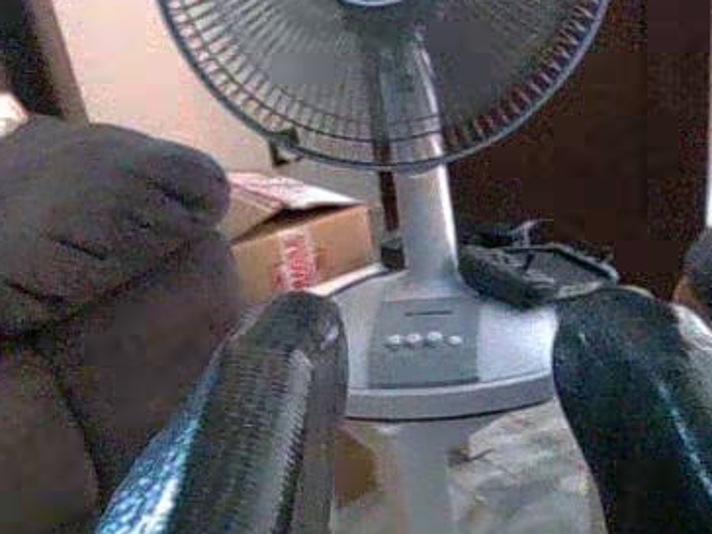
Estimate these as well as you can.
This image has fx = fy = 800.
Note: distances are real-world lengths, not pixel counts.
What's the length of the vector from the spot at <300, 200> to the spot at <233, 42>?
Around 43.2 cm.

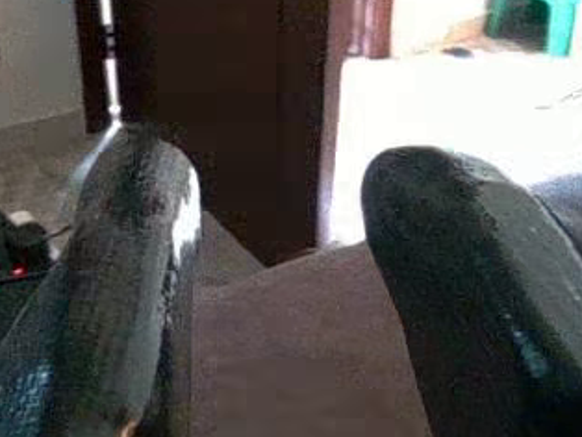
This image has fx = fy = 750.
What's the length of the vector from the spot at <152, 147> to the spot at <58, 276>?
Around 2.9 cm.

